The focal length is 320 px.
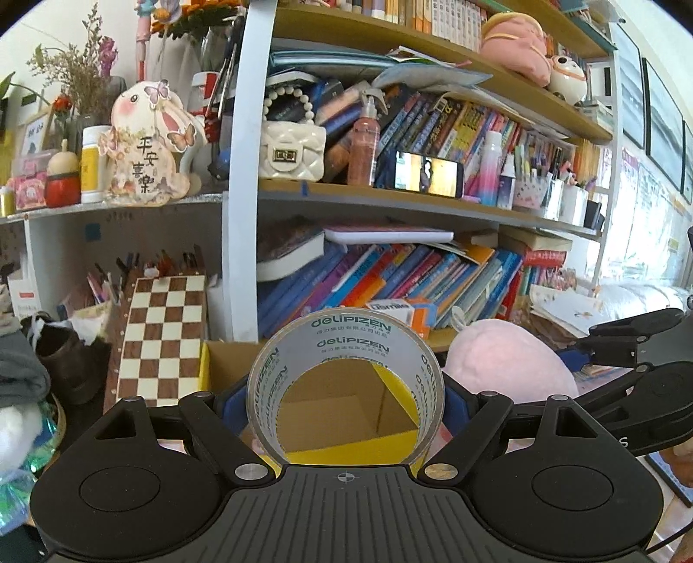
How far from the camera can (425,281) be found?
0.650 m

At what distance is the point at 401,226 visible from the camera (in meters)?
0.585

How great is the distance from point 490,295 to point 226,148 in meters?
0.652

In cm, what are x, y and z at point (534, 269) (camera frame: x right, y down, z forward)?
(50.9, -8.0, 77.7)

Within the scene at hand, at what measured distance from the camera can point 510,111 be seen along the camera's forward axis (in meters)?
0.543

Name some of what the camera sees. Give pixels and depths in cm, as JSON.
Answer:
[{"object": "folded chessboard", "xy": [163, 334], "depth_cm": 42.0}, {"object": "open yellow cardboard box", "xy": [204, 368], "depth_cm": 36.4}]

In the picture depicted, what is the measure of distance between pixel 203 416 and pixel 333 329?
8.4 cm

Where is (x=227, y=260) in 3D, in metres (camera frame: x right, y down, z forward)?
(-0.171, -0.055, 0.437)

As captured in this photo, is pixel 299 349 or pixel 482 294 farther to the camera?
pixel 482 294

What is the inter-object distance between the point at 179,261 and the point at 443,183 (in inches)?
23.14

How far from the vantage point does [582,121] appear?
564mm

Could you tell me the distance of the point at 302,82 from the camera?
399 mm

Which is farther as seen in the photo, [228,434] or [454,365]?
[454,365]

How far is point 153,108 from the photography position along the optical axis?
0.315 meters

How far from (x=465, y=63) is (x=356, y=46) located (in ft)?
0.636

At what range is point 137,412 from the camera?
0.244 feet

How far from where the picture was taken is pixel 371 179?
49.4 centimetres

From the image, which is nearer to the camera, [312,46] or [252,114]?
[252,114]
